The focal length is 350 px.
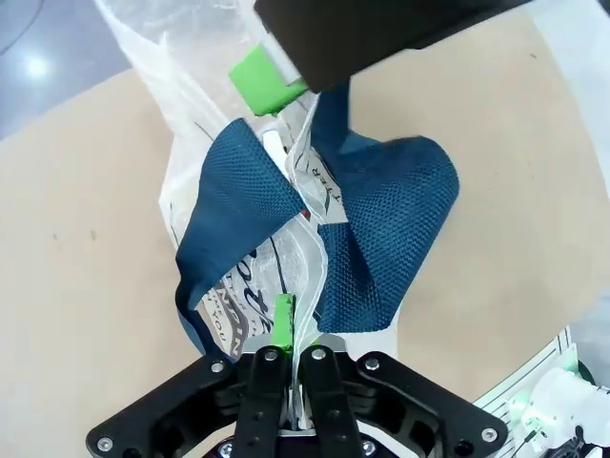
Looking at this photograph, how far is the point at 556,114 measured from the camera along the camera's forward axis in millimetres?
514

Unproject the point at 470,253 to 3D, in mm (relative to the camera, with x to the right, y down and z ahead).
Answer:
(238, 23, 435)

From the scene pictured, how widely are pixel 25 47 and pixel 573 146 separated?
206.0 cm

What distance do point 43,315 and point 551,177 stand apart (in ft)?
2.666

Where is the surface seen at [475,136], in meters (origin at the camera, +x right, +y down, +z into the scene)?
(0.266, -0.149, 0.457)

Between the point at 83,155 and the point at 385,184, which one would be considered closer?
the point at 385,184

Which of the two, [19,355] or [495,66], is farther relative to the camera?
[495,66]

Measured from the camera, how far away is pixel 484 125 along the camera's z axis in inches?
18.29

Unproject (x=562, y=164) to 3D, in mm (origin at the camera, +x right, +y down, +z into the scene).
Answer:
(495, -134, 501)

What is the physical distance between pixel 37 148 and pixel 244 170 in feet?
1.458

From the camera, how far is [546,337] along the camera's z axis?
0.458 m

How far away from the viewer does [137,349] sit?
36.9 centimetres

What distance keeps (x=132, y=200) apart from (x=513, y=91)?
2.064 feet

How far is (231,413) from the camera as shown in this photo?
100 millimetres

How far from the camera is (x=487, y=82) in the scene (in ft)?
1.568

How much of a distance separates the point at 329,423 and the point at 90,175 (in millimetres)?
428

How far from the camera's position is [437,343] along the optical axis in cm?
41.5

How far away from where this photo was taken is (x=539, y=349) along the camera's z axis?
452mm

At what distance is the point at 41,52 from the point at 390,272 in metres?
1.809

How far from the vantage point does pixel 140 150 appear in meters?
0.396

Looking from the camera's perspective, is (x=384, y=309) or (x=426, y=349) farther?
(x=426, y=349)

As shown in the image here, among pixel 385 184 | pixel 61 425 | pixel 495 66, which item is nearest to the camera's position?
pixel 385 184

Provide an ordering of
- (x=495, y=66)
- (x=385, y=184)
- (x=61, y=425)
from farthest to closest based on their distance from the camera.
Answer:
(x=495, y=66) → (x=61, y=425) → (x=385, y=184)
